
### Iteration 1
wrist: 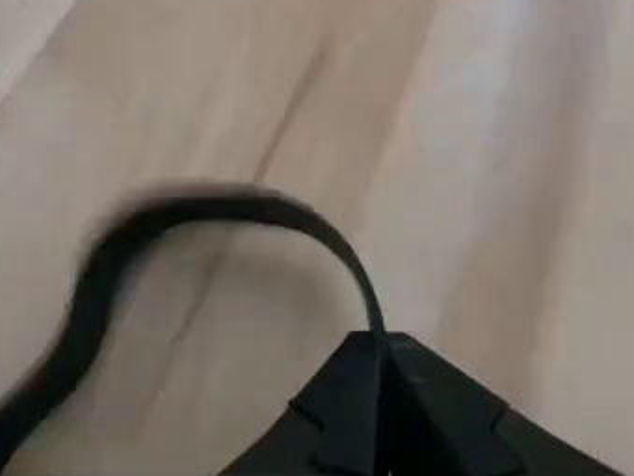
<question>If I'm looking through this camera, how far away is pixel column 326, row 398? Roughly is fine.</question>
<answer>Approx. 8 cm</answer>
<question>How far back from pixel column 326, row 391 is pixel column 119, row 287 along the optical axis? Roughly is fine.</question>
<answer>Approx. 5 cm</answer>
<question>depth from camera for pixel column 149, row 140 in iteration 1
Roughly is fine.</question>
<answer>Approx. 15 cm</answer>

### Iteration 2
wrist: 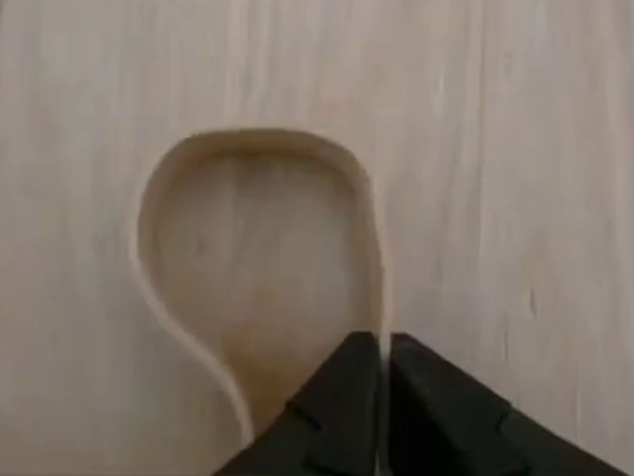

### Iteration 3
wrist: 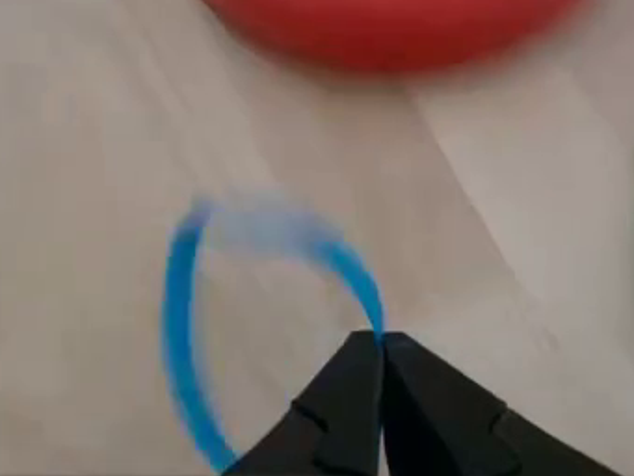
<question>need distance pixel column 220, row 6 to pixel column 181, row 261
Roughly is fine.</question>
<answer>Approx. 8 cm</answer>
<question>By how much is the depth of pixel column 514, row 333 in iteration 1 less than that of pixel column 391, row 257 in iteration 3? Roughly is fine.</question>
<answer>3 cm</answer>
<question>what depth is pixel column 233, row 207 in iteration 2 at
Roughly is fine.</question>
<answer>Approx. 11 cm</answer>

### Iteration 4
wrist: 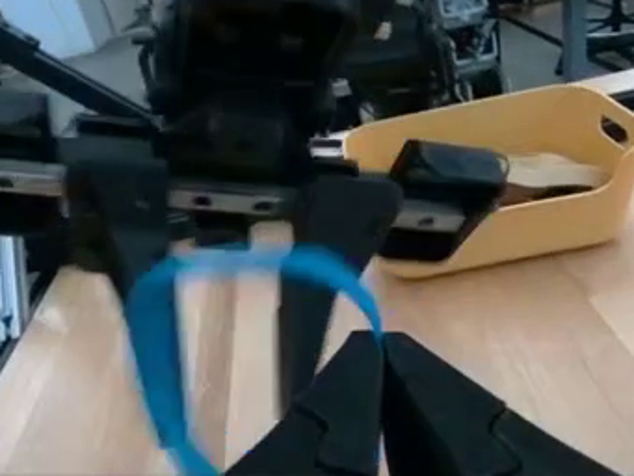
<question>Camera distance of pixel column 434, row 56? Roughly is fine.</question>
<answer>Approx. 53 cm</answer>
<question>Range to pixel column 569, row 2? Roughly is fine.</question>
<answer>Approx. 228 cm</answer>

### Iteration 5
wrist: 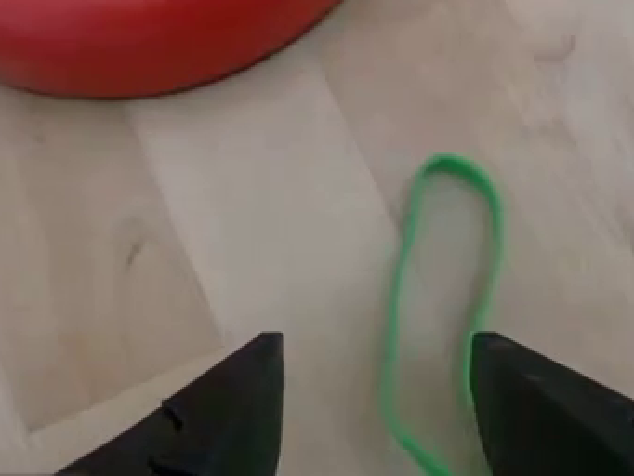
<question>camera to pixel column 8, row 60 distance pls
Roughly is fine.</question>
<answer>Approx. 13 cm</answer>
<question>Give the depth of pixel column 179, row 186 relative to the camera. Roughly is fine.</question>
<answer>Approx. 14 cm</answer>
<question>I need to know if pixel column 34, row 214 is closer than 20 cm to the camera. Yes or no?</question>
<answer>Yes</answer>
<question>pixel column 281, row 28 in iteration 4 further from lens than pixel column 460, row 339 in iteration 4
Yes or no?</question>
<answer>No</answer>

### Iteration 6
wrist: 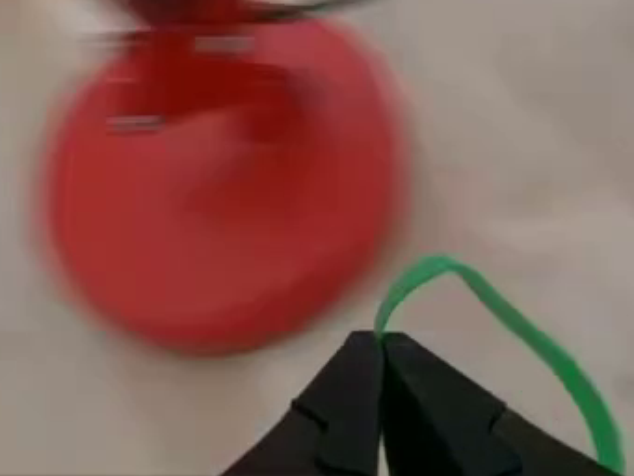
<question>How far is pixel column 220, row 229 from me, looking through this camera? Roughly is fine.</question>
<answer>Approx. 21 cm</answer>
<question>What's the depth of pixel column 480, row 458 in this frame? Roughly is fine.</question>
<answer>Approx. 6 cm</answer>
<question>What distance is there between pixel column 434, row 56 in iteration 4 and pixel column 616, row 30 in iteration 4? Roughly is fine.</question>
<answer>Approx. 307 cm</answer>
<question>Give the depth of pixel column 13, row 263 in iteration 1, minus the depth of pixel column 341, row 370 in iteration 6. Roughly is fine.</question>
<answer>4 cm</answer>
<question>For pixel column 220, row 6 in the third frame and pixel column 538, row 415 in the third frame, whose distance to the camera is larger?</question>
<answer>Pixel column 220, row 6 in the third frame</answer>
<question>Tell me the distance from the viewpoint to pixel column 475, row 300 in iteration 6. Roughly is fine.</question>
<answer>Approx. 21 cm</answer>
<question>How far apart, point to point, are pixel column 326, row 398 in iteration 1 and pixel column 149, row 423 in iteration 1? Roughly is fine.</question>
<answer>Approx. 5 cm</answer>
